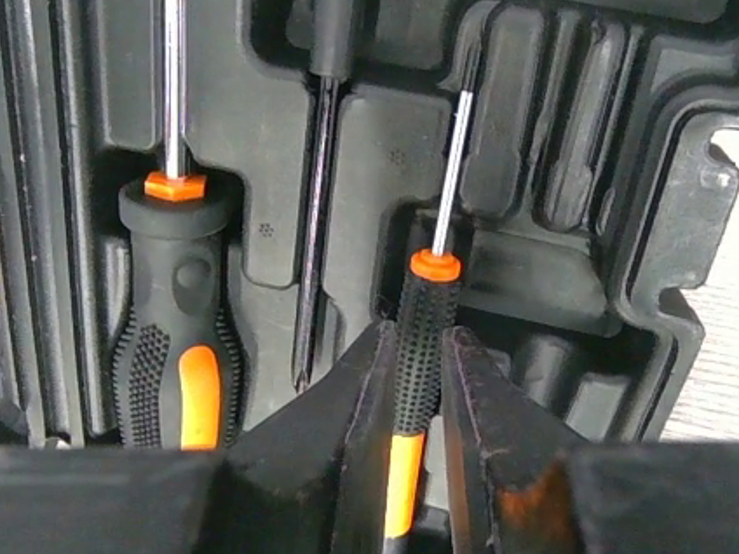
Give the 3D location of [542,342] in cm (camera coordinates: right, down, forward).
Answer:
(4.2, 1.6, 16.3)

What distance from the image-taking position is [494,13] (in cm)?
12.9

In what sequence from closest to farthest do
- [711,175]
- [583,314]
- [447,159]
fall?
[711,175] < [447,159] < [583,314]

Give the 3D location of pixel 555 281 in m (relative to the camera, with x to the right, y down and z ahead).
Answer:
(0.044, 0.001, 0.160)

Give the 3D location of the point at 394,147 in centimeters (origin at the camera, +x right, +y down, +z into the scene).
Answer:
(0.6, -2.7, 14.4)

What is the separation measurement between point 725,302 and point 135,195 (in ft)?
0.476

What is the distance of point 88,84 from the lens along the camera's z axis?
153mm

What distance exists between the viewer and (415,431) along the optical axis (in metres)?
0.169

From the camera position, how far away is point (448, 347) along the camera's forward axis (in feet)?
0.414

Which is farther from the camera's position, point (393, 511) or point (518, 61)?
point (393, 511)

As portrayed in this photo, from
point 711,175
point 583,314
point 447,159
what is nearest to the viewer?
point 711,175

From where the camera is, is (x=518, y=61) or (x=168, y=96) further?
(x=168, y=96)

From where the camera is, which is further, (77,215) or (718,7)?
(77,215)

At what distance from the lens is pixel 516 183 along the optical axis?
0.141 m

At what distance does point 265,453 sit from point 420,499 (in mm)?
115

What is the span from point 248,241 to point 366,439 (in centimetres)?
8.3

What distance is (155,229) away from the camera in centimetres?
15.8

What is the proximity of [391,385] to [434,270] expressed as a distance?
3.1 cm

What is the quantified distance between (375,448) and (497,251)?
69 millimetres

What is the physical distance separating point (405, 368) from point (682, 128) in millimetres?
82

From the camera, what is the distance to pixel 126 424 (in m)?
0.186

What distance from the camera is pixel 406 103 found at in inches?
5.48

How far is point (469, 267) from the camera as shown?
16.1 centimetres
